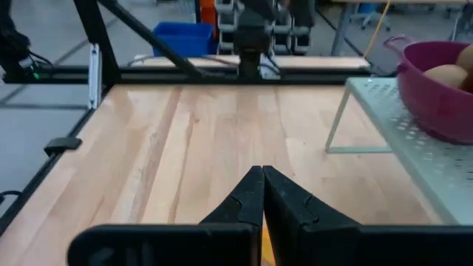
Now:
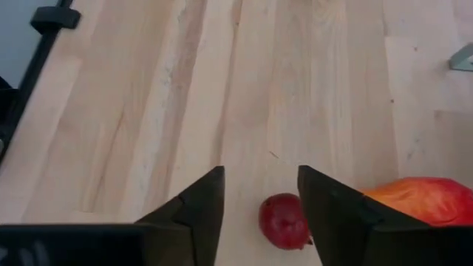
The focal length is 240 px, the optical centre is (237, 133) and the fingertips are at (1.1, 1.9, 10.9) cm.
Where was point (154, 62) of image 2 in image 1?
[130, 165]
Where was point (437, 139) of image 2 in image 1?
[325, 195]
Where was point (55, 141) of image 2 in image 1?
[44, 225]
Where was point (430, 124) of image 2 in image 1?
[319, 186]
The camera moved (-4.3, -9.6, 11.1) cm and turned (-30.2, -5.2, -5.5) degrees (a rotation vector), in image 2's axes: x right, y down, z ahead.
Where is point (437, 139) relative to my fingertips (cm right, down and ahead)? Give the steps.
Match in image 1: (325, 195)
Lens distortion: small
With the camera's turn undone = (325, 195) rotated by (30.2, 5.2, 5.5) degrees = (350, 75)
Shift in x = 350 - 437 = -87 px
Pixels from centre = 350 - 237 = 113 px
Depth = (focal length × move right - pixels from centre × move ahead) / shift = (240 × (-4.3) - 113 × 11.1) / (-87) = (-1032 - 1254.3) / (-87) = -2286.3 / (-87) = 26.3 cm
Right of the camera ≈ 22.2 cm
Down from the camera ≈ 0.6 cm
From the fingertips = (right, down, depth) - fingertips = (22.2, 0.6, 26.3) - (1.1, 1.9, 10.9) = (21.1, -1.3, 15.4) cm
Between the fingers? no
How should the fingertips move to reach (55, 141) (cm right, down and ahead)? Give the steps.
Match in image 1: (44, 225)
Lens distortion: small
With the camera's turn undone = (44, 225) rotated by (30.2, 5.2, 5.5) degrees = (82, 77)
Shift in y = 77 - 141 = -64 px
Pixels from centre = 77 - 133 = -56 px
Depth = (focal length × move down - pixels from centre × move ahead) / shift = (240 × (-9.6) - (-56) × 11.1) / (-64) = (-2304 - (-621.6)) / (-64) = -1682.4 / (-64) = 26.3 cm
Right of the camera ≈ -20.3 cm
Down from the camera ≈ 0.9 cm
From the fingertips = (right, down, depth) - fingertips = (-20.3, 0.9, 26.3) - (1.1, 1.9, 10.9) = (-21.4, -1.0, 15.4) cm
Between the fingers? no
